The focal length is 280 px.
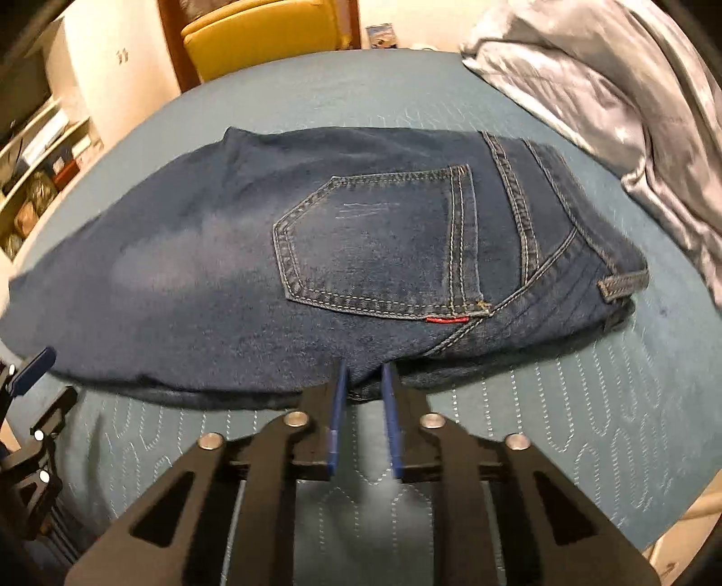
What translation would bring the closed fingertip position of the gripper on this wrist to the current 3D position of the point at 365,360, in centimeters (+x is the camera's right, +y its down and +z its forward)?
(-0.1, -0.8, 0.0)

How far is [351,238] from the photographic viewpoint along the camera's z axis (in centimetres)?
17.0

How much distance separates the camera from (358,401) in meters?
0.134

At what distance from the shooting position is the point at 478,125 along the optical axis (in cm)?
32.1

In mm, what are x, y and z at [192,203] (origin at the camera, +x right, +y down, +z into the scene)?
(-163, -91, 216)

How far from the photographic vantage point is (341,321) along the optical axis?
142mm

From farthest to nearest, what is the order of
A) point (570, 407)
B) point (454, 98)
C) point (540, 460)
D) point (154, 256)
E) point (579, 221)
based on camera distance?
point (454, 98)
point (154, 256)
point (579, 221)
point (570, 407)
point (540, 460)

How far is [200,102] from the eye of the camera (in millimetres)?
614

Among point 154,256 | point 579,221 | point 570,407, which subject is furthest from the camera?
point 154,256

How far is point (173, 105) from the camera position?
762 mm

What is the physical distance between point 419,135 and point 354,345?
7.95 inches

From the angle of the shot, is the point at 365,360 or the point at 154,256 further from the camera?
the point at 154,256

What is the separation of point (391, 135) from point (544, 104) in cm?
41.7

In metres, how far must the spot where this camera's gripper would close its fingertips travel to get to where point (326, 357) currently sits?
0.022

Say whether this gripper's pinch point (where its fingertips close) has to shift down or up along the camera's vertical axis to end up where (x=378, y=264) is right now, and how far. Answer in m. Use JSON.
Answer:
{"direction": "up", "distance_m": 0.056}

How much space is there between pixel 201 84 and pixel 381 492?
5.894 feet

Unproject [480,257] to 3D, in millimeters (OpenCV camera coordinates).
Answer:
(67, -24, 151)

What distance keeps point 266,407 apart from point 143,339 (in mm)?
109

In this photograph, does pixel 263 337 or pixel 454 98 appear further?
pixel 454 98

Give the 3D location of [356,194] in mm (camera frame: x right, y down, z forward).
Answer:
(-6, -76, 194)

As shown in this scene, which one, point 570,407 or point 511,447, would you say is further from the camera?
point 570,407

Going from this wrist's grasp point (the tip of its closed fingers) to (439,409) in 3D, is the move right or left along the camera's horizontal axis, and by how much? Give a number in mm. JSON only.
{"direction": "right", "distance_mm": 36}

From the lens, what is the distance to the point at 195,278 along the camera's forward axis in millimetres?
170

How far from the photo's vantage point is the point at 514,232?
0.157m

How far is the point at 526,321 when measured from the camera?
0.407ft

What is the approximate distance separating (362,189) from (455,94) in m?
0.431

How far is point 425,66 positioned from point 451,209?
2.718 feet
